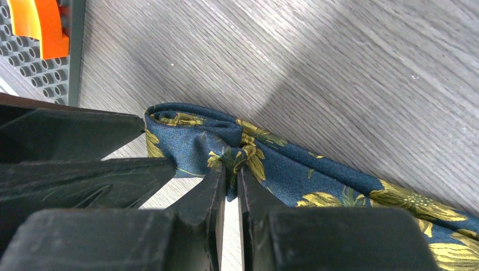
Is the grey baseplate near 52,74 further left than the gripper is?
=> Yes.
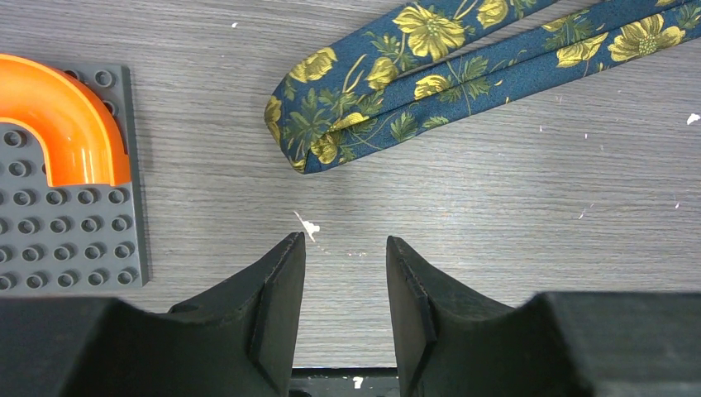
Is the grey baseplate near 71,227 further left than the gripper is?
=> Yes.
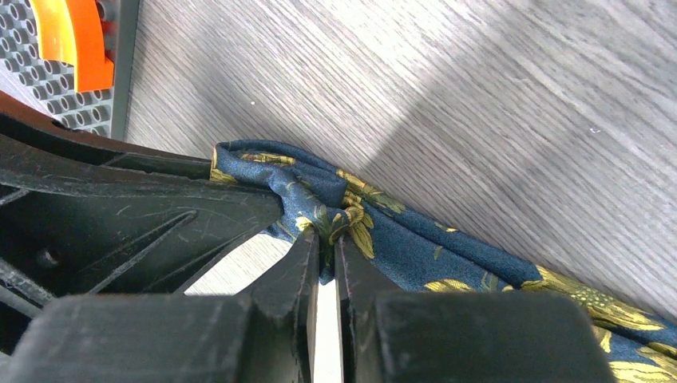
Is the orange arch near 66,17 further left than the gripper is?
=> Yes.
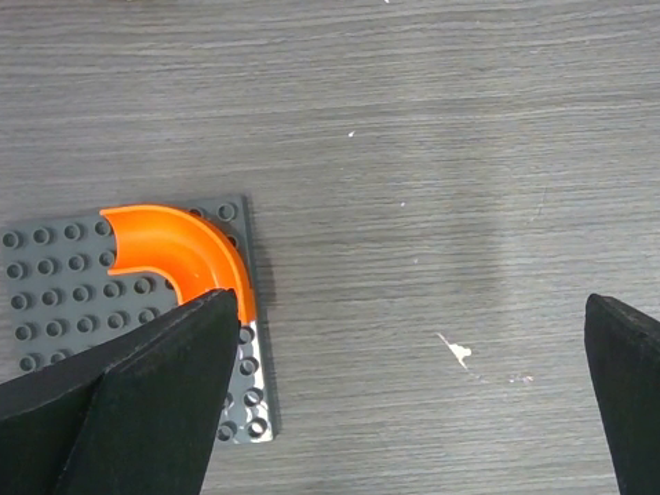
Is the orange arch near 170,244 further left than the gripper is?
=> Yes.
